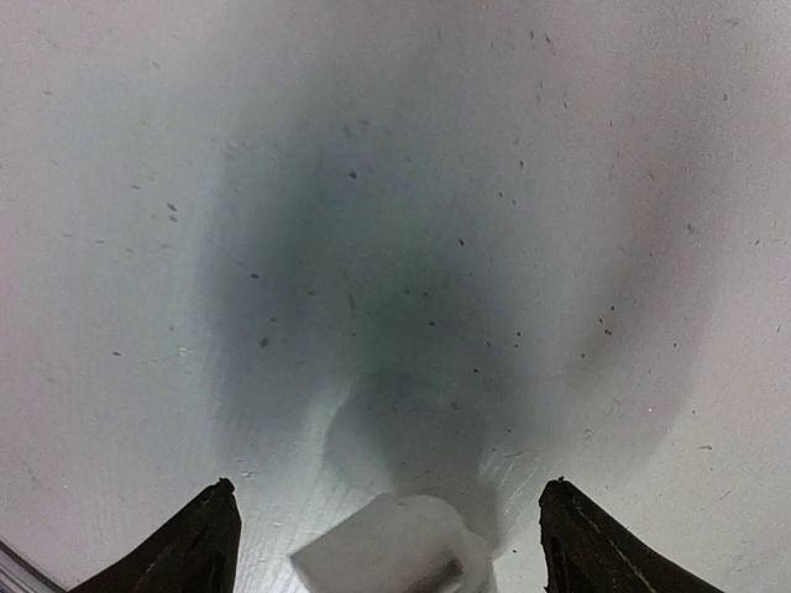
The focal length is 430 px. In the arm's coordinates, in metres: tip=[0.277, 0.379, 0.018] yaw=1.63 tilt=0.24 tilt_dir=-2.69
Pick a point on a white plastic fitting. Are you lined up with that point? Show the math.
White plastic fitting: pixel (404, 544)
Where the gripper would land: (401, 459)
Error right in the picture ≈ 0.002 m
Error up in the picture ≈ -0.020 m
Picture right, in the arm's axes = (cos(yaw), sin(yaw)) = (cos(1.63), sin(1.63)) = (-0.059, 0.998)
Picture up, in the arm's axes = (-sin(yaw), cos(yaw)) = (-0.998, -0.059)
Move = error right × picture right + error up × picture up = 0.002 × (-0.059, 0.998) + (-0.020) × (-0.998, -0.059) = (0.020, 0.003) m
Goal = tip + move = (0.277, 0.379) + (0.020, 0.003) = (0.297, 0.382) m
Length of the move = √(0.020² + 0.003²) = 0.02022 m
Lined up (within 0.02 m)? 0.02022 ≥ 0.02, so no
